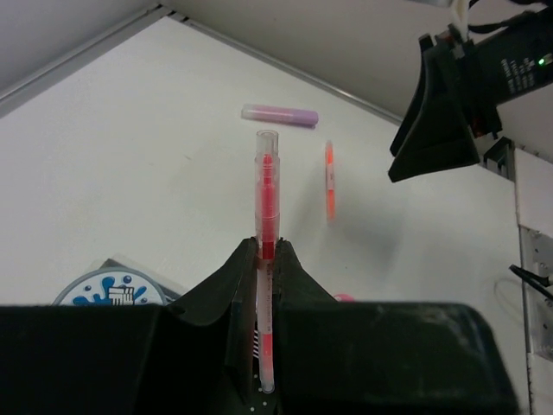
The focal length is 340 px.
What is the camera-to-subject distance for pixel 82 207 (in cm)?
37.1

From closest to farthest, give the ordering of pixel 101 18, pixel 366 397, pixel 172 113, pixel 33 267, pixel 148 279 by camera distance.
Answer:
pixel 366 397 < pixel 148 279 < pixel 33 267 < pixel 172 113 < pixel 101 18

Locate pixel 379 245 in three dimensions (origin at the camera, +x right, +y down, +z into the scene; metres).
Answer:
(0.130, 0.048, 0.440)

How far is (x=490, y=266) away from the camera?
46.5cm

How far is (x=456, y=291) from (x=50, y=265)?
0.463 m

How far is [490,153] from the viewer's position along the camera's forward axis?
26.17 inches

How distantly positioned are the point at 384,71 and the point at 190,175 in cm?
44.3

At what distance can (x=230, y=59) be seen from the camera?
59.1 cm

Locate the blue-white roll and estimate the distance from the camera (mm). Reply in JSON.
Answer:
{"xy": [107, 290], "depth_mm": 196}

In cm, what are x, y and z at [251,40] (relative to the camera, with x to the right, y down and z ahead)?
(-5.7, -34.5, 69.4)

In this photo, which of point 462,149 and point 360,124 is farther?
point 360,124

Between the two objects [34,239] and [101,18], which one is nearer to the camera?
[34,239]

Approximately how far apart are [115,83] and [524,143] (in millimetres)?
731

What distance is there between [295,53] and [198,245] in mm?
484

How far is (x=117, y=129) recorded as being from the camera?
1.456ft

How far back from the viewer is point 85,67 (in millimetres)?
502

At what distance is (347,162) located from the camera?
513 millimetres

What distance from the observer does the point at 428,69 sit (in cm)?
26.5
